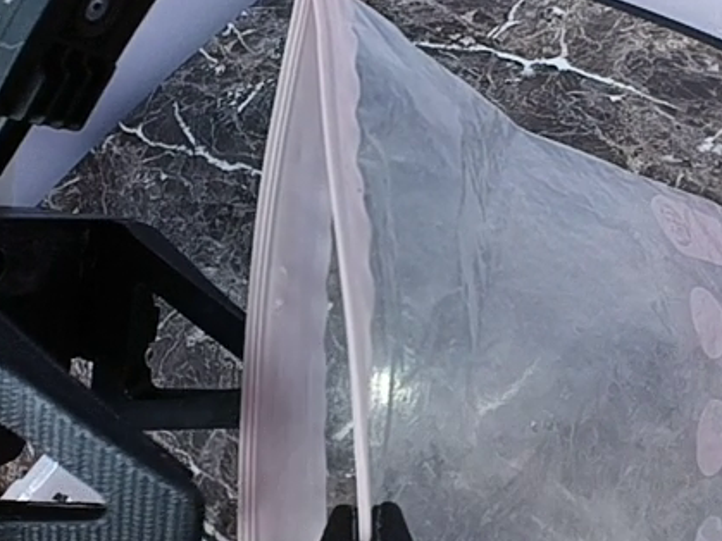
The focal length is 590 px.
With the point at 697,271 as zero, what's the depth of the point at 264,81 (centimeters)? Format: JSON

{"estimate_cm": 25.0}

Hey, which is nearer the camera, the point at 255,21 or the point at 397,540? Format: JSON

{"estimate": "point at 397,540"}

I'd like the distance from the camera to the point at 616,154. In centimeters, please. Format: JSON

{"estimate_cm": 36.9}

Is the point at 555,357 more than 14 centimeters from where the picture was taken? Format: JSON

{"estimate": true}

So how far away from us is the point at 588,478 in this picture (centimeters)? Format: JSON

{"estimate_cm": 23.9}

